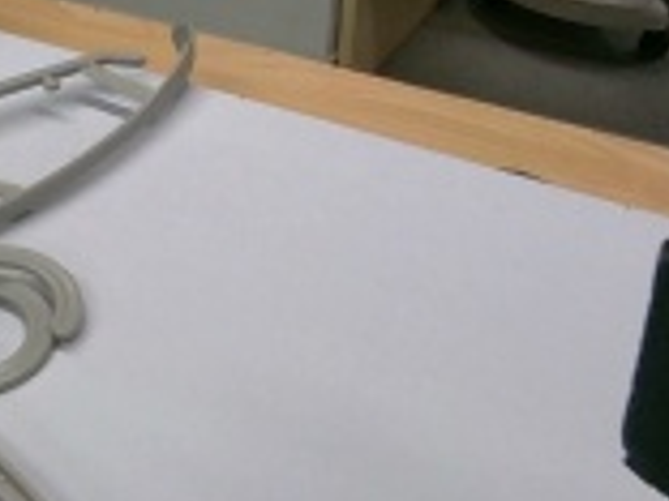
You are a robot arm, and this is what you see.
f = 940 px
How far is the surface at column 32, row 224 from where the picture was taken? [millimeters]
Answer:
I'd estimate 415 millimeters.
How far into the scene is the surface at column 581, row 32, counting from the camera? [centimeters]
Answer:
It's 195.5 centimeters away.
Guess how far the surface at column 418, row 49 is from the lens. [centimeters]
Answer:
Roughly 187.7 centimeters from the viewpoint.
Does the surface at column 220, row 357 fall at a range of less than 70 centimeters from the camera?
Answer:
Yes.
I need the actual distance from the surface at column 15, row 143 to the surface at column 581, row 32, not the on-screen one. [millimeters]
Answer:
They're about 1657 millimeters apart.
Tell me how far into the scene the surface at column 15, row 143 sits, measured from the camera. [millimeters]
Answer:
About 467 millimeters.
